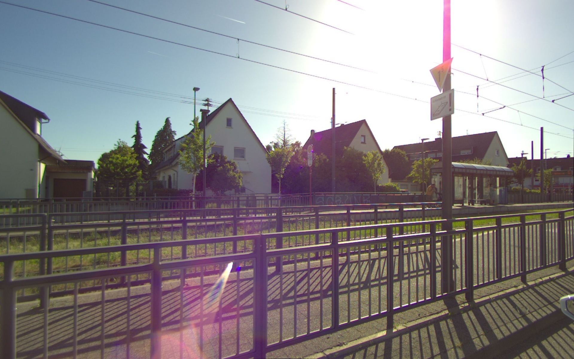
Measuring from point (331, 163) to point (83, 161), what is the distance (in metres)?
25.8

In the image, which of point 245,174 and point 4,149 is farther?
point 245,174

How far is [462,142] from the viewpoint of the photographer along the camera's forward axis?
5758 cm

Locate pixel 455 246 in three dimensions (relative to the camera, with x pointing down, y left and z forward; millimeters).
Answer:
(1375, -3655, 6479)

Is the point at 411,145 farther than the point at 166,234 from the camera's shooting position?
Yes

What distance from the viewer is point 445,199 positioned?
12.3ft

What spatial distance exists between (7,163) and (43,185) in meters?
3.48

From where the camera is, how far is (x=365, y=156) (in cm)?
2795

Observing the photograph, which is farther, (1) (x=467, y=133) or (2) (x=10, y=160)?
(1) (x=467, y=133)

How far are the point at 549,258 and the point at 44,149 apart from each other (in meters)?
28.4

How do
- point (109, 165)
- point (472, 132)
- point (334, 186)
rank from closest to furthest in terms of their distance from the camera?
point (334, 186) → point (109, 165) → point (472, 132)

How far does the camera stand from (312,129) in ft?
153

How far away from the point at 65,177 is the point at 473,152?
60.1 metres

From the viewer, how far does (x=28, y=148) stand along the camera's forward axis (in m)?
21.1

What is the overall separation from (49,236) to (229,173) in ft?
53.8

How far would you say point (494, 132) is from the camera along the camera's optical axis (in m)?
55.3

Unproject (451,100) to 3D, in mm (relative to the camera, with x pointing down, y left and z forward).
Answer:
(-929, -1918, 3486)

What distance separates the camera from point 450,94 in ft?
11.7

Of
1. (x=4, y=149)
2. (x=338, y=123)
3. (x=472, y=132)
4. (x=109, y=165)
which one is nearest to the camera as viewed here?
(x=4, y=149)

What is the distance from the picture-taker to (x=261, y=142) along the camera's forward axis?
29934mm

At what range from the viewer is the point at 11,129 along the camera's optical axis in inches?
814

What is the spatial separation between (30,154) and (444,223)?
88.9 ft

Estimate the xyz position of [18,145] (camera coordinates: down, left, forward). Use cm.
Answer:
(-248, 1919, 2084)
